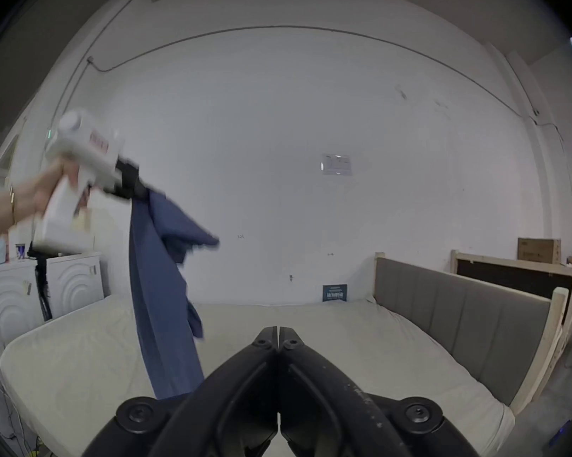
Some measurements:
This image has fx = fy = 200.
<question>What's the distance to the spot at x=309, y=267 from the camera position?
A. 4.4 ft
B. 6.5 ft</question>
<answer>A. 4.4 ft</answer>
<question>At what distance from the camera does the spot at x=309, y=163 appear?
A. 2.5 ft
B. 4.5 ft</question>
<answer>B. 4.5 ft</answer>
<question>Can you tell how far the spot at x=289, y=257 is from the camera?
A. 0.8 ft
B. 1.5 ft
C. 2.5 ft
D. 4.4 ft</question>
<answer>D. 4.4 ft</answer>
